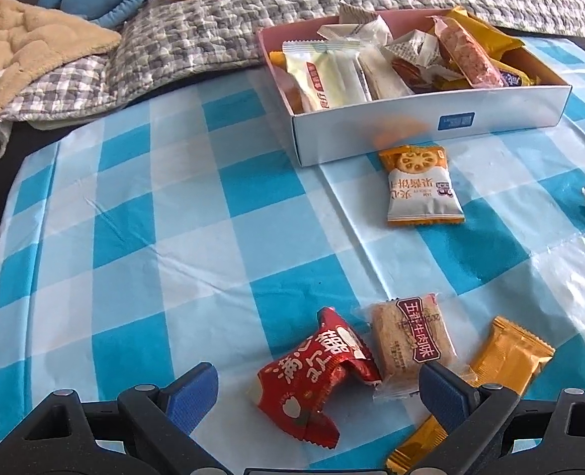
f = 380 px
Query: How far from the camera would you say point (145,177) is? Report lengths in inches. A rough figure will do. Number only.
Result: 12
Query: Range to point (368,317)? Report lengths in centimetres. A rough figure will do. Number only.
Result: 20
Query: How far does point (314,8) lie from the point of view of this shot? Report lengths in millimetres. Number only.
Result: 395
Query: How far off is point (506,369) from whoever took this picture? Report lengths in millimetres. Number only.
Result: 160
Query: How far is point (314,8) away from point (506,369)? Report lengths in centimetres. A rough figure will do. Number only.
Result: 43
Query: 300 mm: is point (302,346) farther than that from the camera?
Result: No
